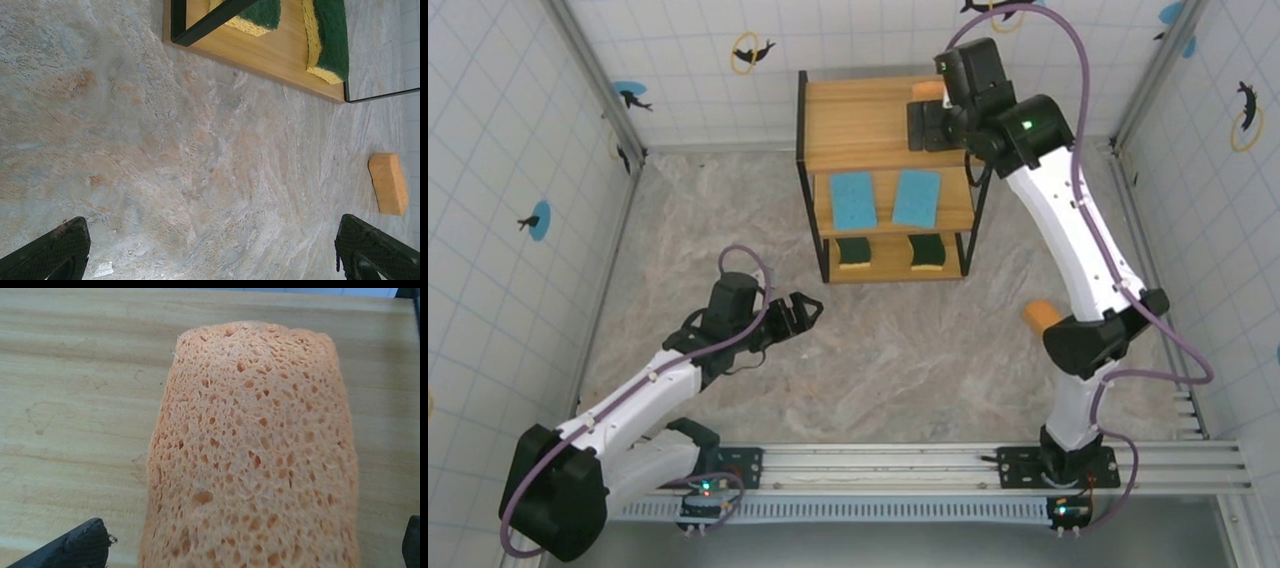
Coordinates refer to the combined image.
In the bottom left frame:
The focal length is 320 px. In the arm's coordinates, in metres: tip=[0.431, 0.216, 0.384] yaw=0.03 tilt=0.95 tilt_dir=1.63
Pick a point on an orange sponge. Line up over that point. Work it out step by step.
Orange sponge: at (254, 467)
Spot straight below the gripper: (255, 534)
Gap right in the image: about 0.001 m
Gap up in the image: about 0.018 m
Image right, in the arm's axes = (cos(yaw), sin(yaw)) = (cos(0.03), sin(0.03)) = (1.000, 0.030)
Image up, in the arm's axes = (-sin(yaw), cos(yaw)) = (-0.030, 1.000)
Move = gap right * image right + gap up * image up = 0.001 * (1.000, 0.030) + 0.018 * (-0.030, 1.000) = (0.000, 0.018) m
Goal = tip + move = (0.431, 0.216) + (0.000, 0.018) = (0.431, 0.234) m
Length of the move = sqrt(0.000^2 + 0.018^2) = 0.018 m
Lined up before moving (within 0.02 m)? 0.018 < 0.02, so yes
